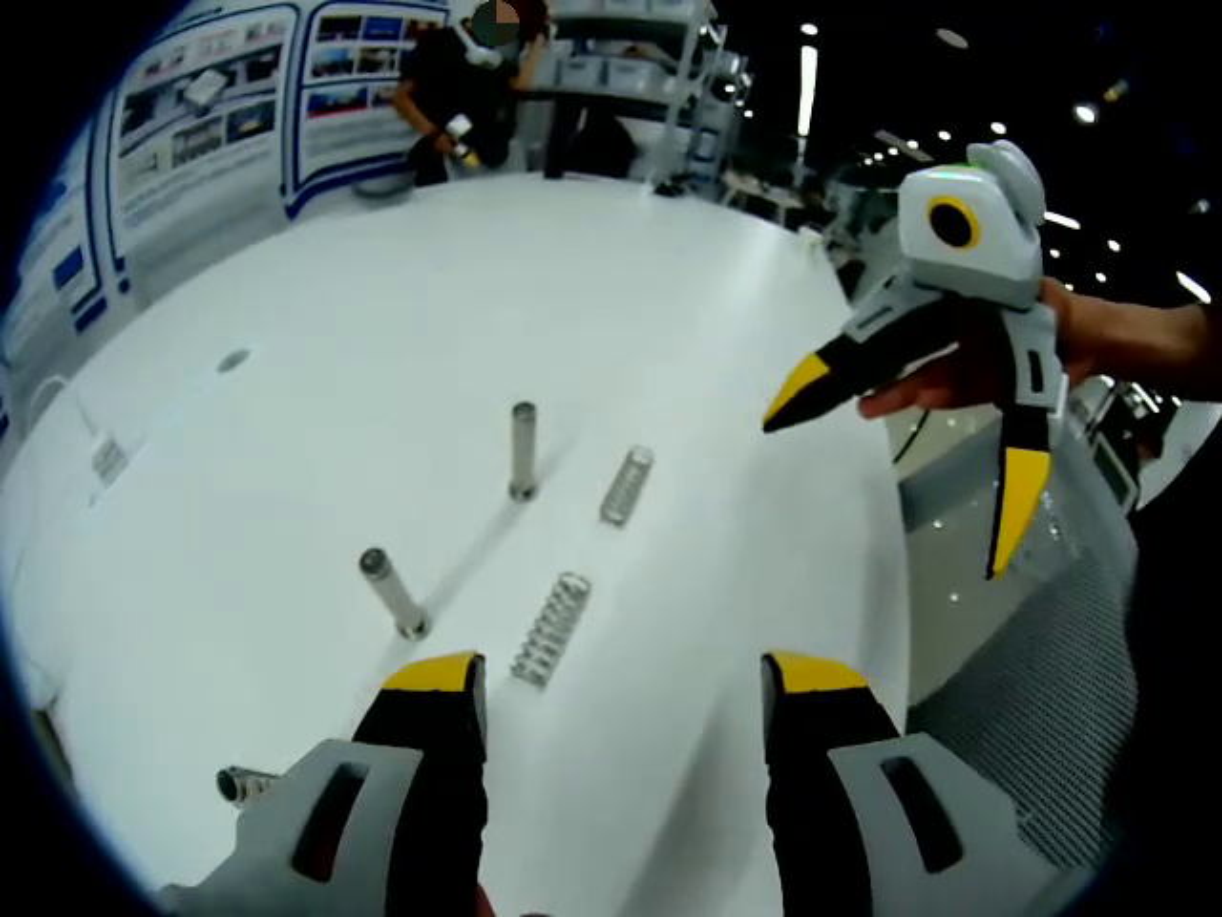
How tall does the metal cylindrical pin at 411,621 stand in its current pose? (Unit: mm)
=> 57 millimeters
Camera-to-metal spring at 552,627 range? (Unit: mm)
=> 166 millimeters
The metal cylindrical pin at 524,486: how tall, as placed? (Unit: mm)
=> 56 millimeters
